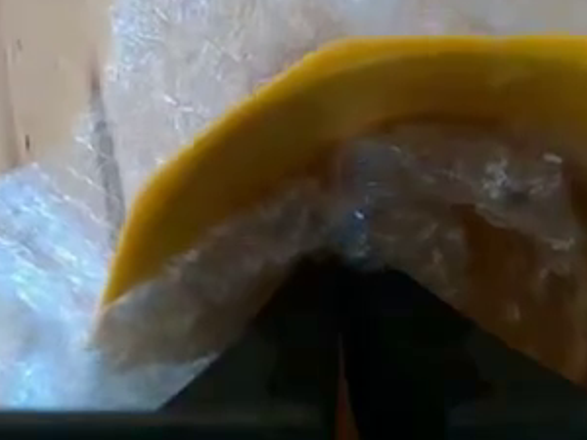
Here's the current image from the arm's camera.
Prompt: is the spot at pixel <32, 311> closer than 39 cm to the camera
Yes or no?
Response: yes

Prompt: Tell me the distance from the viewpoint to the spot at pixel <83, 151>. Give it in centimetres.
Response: 18.1 cm

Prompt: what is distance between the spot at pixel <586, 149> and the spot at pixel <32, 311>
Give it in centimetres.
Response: 15.4 cm

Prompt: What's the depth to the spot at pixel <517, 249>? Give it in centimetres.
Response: 11.3 cm

